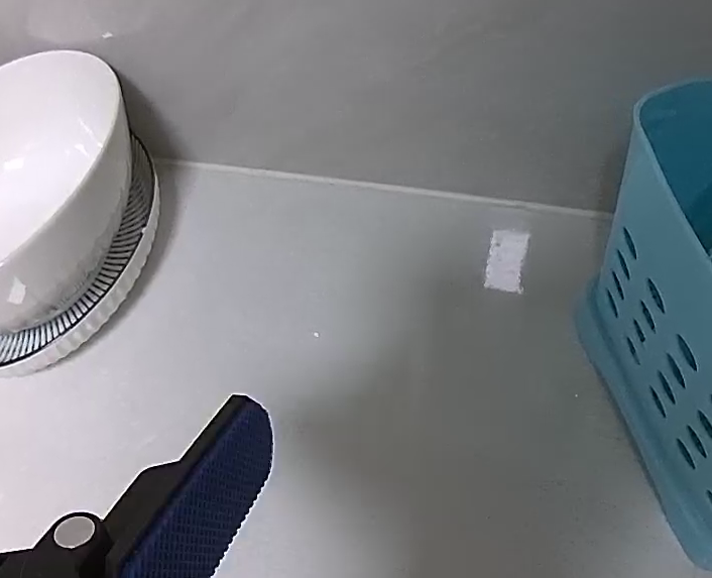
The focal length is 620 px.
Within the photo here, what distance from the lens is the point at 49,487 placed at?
273mm

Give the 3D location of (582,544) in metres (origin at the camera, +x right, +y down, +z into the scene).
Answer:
(0.088, 0.109, 0.232)

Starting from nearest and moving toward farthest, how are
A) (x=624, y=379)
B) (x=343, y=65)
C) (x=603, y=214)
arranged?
(x=624, y=379) → (x=343, y=65) → (x=603, y=214)

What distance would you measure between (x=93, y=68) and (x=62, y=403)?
0.568 ft

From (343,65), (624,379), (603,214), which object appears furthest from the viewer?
(603,214)

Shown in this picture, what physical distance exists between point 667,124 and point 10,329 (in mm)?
309

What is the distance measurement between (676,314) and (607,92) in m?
0.12

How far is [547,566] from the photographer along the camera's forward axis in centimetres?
23.0

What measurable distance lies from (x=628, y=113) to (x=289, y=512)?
236 mm

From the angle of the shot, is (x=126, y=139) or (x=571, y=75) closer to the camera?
(x=571, y=75)

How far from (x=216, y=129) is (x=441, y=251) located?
14.6cm

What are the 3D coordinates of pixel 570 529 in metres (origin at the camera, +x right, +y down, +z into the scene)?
(0.084, 0.103, 0.236)

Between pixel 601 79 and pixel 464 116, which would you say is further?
pixel 464 116

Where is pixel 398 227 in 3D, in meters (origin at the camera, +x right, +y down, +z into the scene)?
(0.023, -0.033, 0.330)

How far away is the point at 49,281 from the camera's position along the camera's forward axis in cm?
27.1

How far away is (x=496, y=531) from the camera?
0.24 m

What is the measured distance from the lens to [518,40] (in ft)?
0.80

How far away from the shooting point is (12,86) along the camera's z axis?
32.3 centimetres

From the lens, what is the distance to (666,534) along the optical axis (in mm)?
227

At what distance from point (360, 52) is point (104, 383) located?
0.676 feet

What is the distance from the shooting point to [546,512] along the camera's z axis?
24.2 cm

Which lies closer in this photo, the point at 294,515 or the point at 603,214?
the point at 294,515

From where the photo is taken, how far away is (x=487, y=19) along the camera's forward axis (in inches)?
9.45
